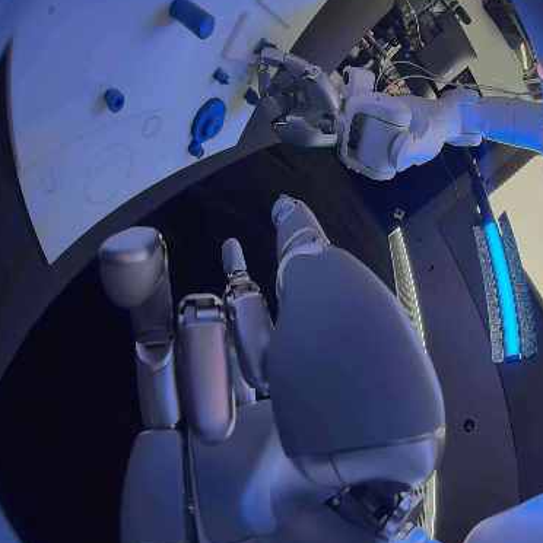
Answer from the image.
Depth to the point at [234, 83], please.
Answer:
About 9.7 inches.
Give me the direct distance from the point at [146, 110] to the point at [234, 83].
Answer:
About 6.0 inches.
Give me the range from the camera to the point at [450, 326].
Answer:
About 40.0 inches.
